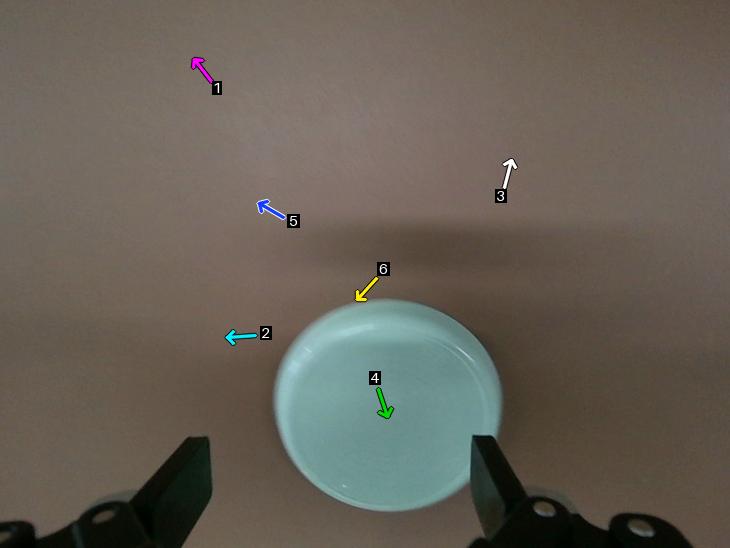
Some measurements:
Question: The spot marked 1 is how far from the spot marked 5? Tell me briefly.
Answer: Roughly 4.2 inches in a straight line.

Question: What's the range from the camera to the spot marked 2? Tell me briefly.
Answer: Depth: 13.9 inches.

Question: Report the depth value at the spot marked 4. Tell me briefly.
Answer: Approximately 13.7 inches.

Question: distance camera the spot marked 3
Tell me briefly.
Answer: Approximately 12.3 inches.

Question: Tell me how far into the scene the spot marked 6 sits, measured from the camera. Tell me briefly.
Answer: The camera is 13.5 inches from the spot marked 6.

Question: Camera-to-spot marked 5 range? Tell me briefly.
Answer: 12.8 inches or so.

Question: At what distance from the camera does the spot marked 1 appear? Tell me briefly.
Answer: Around 11.9 inches.

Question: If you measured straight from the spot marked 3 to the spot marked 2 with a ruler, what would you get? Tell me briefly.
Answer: ~10.0 inches

